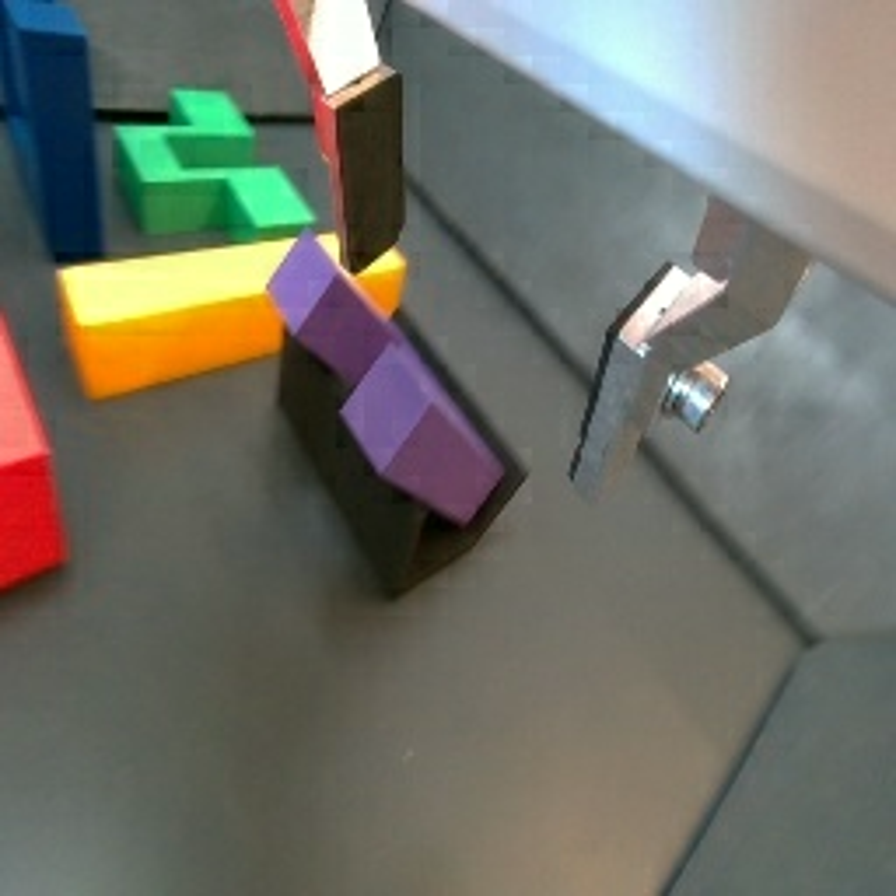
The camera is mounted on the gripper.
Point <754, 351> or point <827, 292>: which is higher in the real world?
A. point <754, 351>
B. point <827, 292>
B
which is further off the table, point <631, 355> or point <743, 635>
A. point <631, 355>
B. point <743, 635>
A
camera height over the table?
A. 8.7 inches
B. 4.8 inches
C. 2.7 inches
A
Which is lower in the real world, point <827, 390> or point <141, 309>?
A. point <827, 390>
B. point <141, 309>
B
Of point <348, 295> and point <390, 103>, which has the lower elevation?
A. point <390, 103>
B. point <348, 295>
B
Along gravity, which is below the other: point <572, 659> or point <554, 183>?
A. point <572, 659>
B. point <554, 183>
A
